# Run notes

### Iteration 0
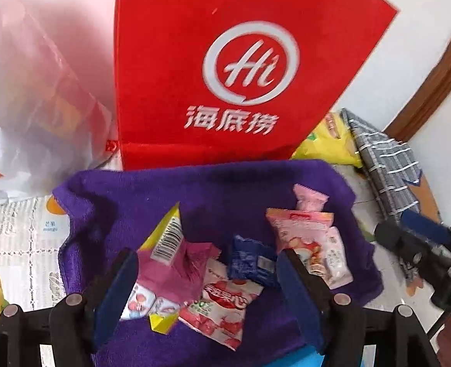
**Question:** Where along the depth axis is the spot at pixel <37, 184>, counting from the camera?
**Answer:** 0.181 m

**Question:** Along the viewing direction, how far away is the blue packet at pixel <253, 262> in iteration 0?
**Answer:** 0.227 m

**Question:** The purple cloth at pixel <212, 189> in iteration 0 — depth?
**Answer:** 0.278 m


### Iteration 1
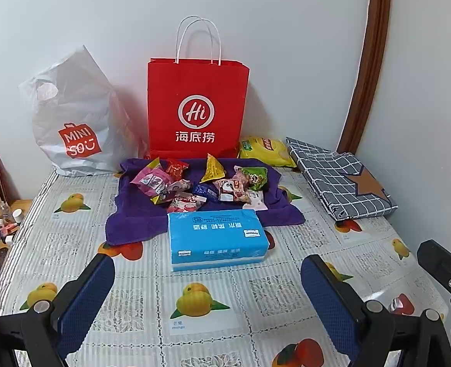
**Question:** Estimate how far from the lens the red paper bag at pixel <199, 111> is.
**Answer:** 0.541 m

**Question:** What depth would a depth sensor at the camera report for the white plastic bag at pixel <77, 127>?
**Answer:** 0.445 m

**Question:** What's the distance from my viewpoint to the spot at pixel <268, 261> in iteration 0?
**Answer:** 0.241 m

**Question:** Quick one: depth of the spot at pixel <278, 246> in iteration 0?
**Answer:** 0.253 m

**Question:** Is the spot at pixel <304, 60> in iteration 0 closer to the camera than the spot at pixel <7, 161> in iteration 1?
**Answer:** yes

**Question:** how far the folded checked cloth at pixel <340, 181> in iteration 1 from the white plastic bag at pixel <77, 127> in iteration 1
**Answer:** 0.702 m

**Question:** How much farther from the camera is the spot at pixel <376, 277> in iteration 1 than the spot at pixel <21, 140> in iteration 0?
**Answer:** 0.251 m

